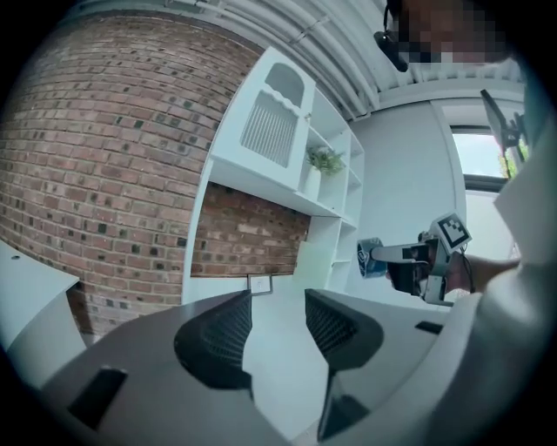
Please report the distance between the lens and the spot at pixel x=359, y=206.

roughly 0.898 m

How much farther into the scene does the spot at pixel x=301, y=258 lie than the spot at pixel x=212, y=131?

roughly 0.281 m

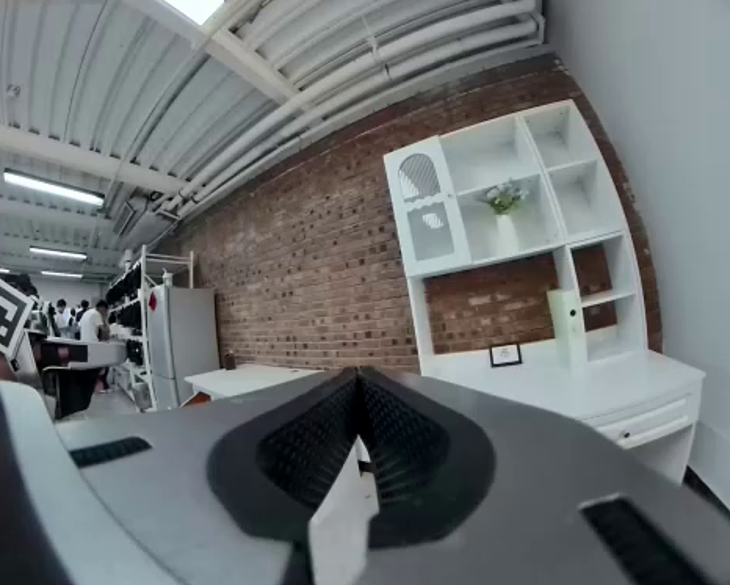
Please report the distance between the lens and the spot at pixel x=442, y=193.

roughly 0.995 m

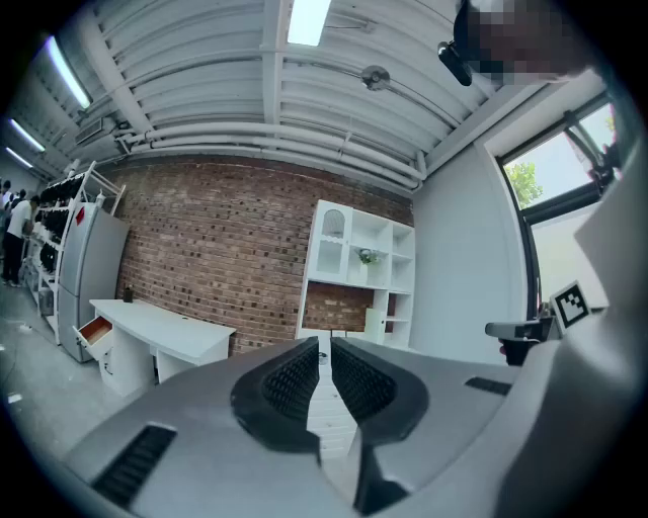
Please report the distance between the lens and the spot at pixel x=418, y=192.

roughly 1.817 m

